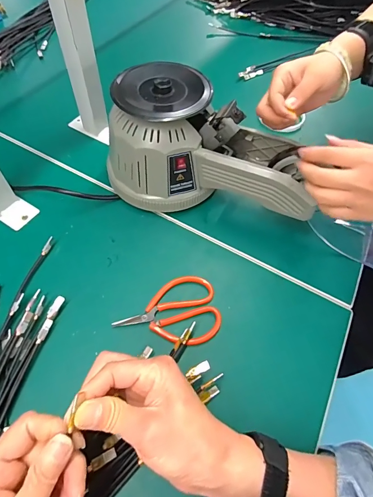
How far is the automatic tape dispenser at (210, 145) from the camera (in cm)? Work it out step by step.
Edge pixels: (108, 145), (297, 145)
True size ≈ 24.4 cm
Apparent size = 297 - 108 = 189 px
Focal length ≈ 320 px
Distance = focal length · true size / apparent size = 320 · 24.4 / 189 = 41.3 cm
